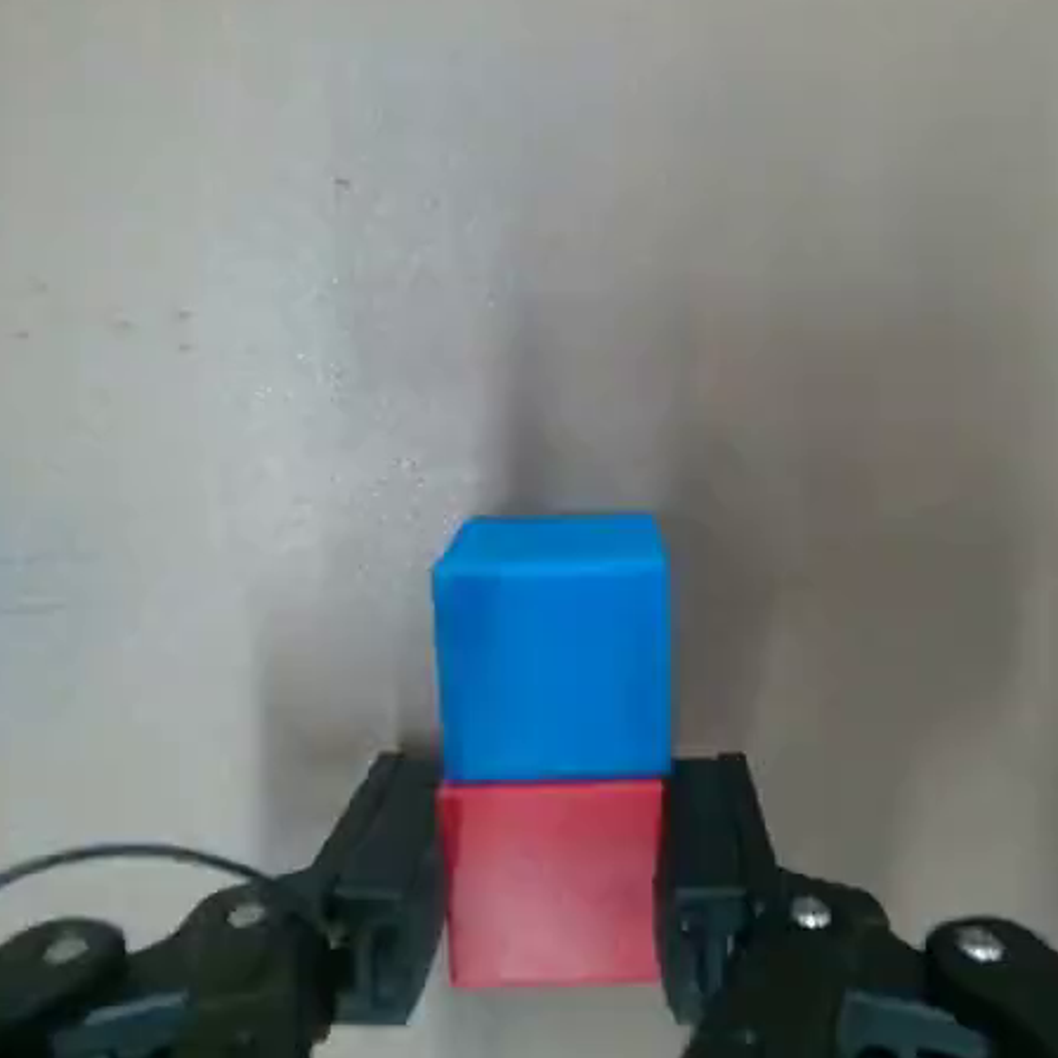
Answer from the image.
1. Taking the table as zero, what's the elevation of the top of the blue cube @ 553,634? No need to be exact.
40 millimeters
